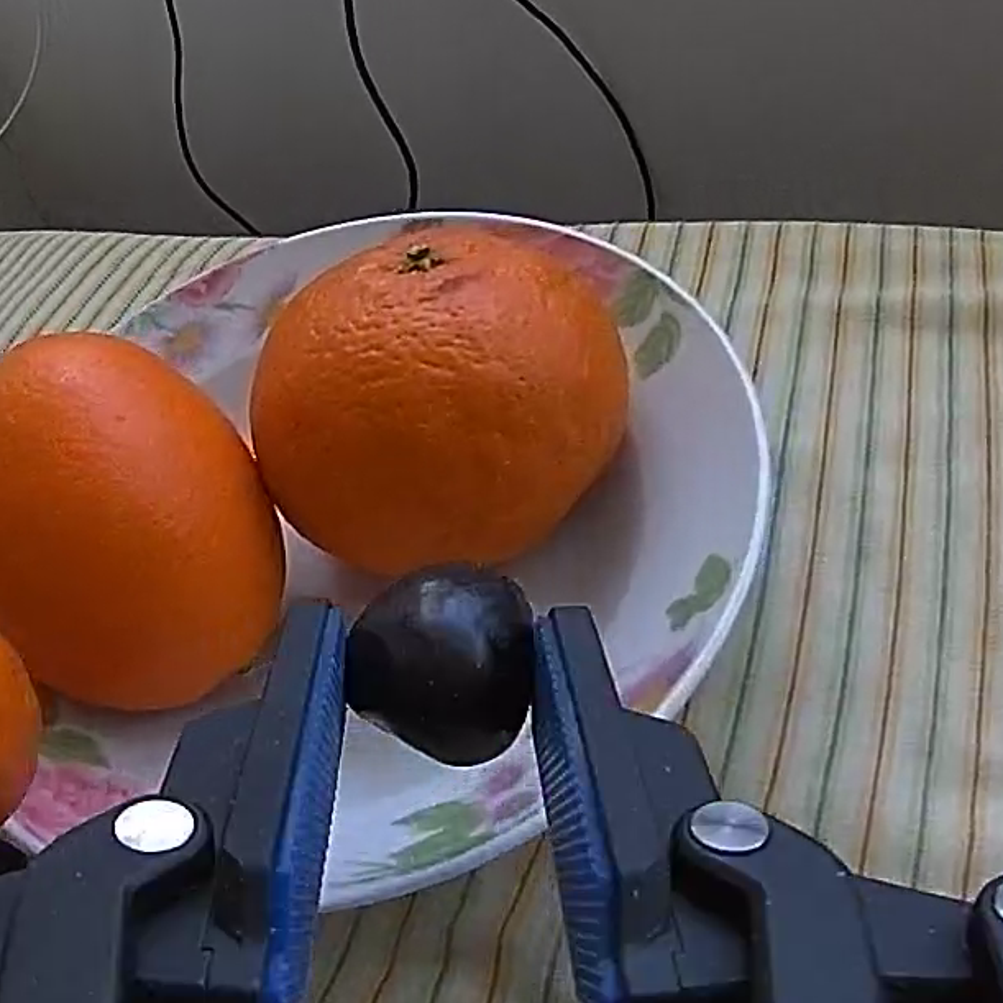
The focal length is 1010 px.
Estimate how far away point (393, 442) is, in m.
0.17
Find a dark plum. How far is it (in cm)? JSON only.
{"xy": [442, 665], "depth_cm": 11.2}
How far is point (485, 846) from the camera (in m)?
0.13
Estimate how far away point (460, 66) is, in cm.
44.0
